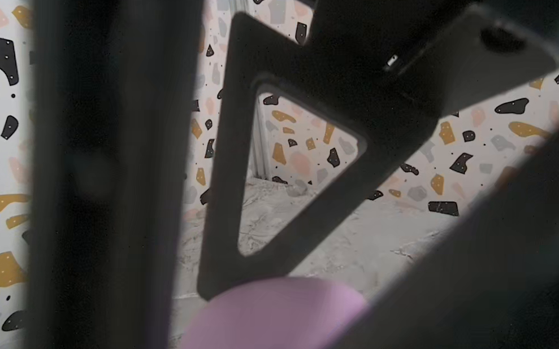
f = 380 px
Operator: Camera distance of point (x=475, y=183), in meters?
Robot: ~0.719 meters.
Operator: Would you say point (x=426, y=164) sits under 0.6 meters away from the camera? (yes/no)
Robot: No.
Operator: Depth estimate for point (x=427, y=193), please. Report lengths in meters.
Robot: ~0.775 meters.
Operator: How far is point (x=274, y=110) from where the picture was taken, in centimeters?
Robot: ~91.3 centimeters.
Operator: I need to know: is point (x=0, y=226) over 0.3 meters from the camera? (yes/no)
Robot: Yes.
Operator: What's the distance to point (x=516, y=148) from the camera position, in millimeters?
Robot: ~663 millimeters.
